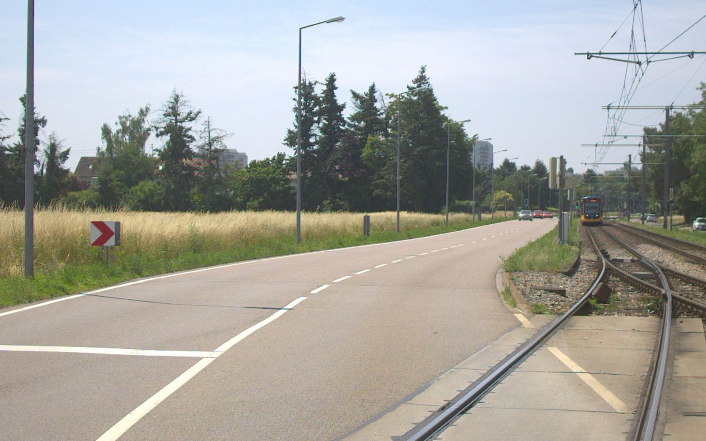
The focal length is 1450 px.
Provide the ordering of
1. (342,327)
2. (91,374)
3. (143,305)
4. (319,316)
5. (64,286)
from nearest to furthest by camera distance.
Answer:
(91,374), (342,327), (319,316), (143,305), (64,286)

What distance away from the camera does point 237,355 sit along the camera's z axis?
14698 mm

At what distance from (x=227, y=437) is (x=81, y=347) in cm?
575

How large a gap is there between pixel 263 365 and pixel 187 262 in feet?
65.5

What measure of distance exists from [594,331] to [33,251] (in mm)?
12921

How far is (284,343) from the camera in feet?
52.8

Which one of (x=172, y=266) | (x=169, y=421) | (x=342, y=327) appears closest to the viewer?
(x=169, y=421)

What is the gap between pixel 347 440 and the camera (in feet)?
31.7

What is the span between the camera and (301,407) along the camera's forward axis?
36.5 feet

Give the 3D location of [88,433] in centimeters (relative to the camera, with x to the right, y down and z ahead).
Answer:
(-179, 143, 977)

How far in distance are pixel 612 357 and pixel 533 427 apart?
500cm

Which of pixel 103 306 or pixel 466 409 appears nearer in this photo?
pixel 466 409

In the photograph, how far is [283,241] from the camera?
153 ft

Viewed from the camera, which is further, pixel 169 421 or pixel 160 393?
pixel 160 393

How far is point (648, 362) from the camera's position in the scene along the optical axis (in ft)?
48.6

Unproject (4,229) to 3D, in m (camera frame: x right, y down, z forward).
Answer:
(-6.32, 0.16, 26.26)

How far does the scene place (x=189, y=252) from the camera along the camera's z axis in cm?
3824

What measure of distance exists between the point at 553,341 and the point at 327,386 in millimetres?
5307

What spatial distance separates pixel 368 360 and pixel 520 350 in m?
2.08

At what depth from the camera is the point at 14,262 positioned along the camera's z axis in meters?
25.9

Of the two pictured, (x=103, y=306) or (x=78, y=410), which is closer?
(x=78, y=410)

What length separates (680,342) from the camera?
17.3 metres

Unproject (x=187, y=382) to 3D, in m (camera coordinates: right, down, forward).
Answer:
(-1.44, 1.40, 12.59)
